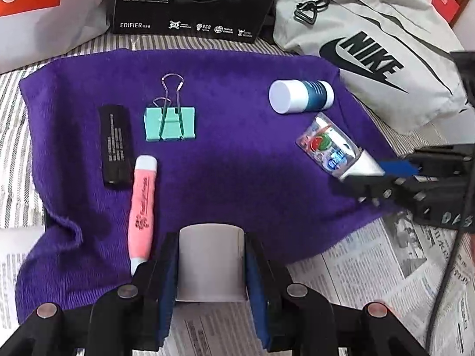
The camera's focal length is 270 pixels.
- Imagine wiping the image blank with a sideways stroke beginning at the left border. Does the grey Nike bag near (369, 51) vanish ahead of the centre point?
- no
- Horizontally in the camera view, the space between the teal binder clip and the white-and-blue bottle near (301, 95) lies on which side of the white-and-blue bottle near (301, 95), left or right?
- left
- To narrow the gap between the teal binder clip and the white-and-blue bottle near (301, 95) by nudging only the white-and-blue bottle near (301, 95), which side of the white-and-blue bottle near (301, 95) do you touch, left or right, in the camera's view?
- right
